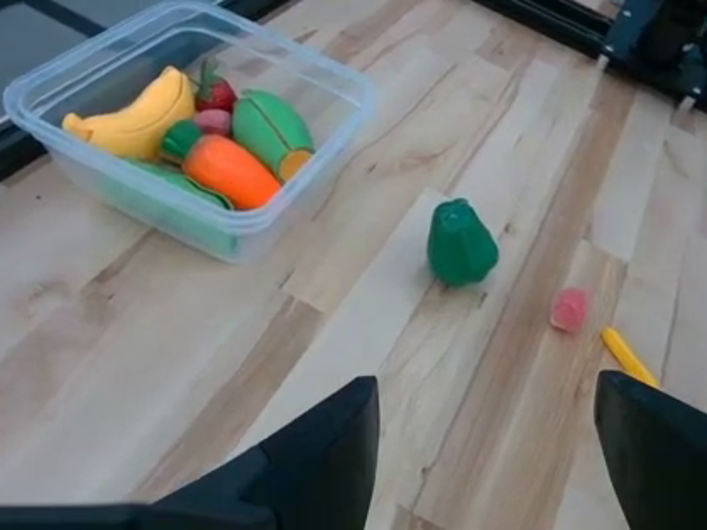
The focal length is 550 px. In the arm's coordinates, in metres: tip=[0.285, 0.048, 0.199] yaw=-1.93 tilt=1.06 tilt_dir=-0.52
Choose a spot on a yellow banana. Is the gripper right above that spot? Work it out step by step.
Yellow banana: at (127, 132)
Spot straight below the gripper: below the picture
Gap right in the picture: about -0.171 m
Gap up in the picture: about 0.254 m
Picture right, in the arm's axes = (cos(yaw), sin(yaw)) = (cos(-1.93), sin(-1.93)) = (-0.352, -0.936)
Picture up, in the arm's axes = (-sin(yaw), cos(yaw)) = (0.936, -0.352)
Move = gap right * picture right + gap up * picture up = -0.171 * (-0.352, -0.936) + 0.254 * (0.936, -0.352) = (0.298, 0.071) m
Target = tip + move = (0.285, 0.048) + (0.298, 0.071) = (0.583, 0.119) m
Distance to move = sqrt(0.298^2 + 0.071^2) = 0.306 m
Lined up (within 0.02 m)? 0.306 >= 0.02, so no
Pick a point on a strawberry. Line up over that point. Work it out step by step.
Strawberry: at (217, 95)
Spot straight below the gripper: below the picture
Gap right in the picture: about -0.132 m
Gap up in the picture: about 0.320 m
Picture right, in the arm's axes = (cos(yaw), sin(yaw)) = (cos(-1.93), sin(-1.93)) = (-0.352, -0.936)
Picture up, in the arm's axes = (-sin(yaw), cos(yaw)) = (0.936, -0.352)
Move = gap right * picture right + gap up * picture up = -0.132 * (-0.352, -0.936) + 0.320 * (0.936, -0.352) = (0.346, 0.011) m
Target = tip + move = (0.285, 0.048) + (0.346, 0.011) = (0.631, 0.059) m
Distance to move = sqrt(0.346^2 + 0.011^2) = 0.346 m
Lined up before the move (within 0.02 m)? 0.346 >= 0.02, so no
